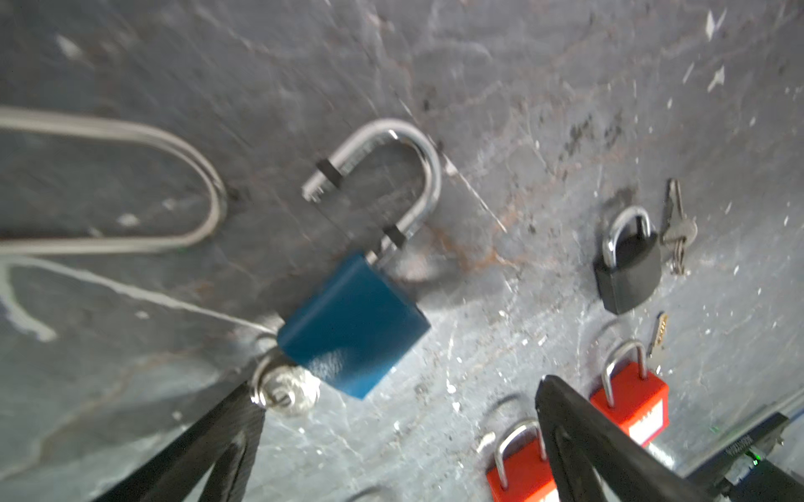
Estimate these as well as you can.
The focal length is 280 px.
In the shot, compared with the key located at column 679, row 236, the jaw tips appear lower.
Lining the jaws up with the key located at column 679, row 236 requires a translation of 155 millimeters right and 19 millimeters up.
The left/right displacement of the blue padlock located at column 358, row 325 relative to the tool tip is 12 millimeters left.
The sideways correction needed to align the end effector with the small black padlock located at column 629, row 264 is 107 millimeters right.
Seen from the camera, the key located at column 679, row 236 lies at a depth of 155 millimeters.
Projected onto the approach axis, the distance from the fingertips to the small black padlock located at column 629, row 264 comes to 48 millimeters.
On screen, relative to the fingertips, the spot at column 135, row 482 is lower.
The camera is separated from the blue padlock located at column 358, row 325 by 86 millimeters.
